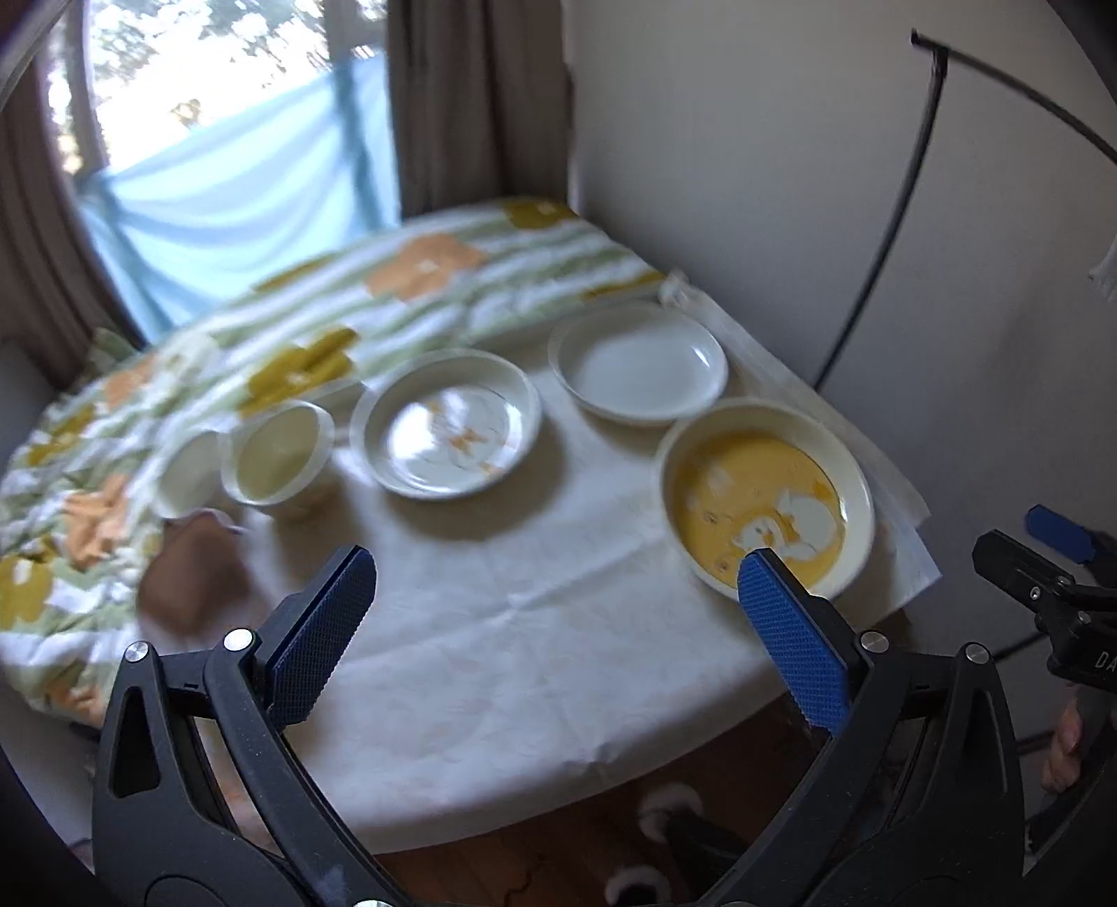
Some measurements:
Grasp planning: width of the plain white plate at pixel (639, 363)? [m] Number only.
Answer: 0.20
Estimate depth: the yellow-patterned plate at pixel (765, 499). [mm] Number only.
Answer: 344
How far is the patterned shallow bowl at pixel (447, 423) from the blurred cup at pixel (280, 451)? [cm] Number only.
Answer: 18
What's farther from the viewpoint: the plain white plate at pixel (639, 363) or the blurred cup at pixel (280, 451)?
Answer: plain white plate
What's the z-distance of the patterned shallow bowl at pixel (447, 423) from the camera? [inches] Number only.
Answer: 16
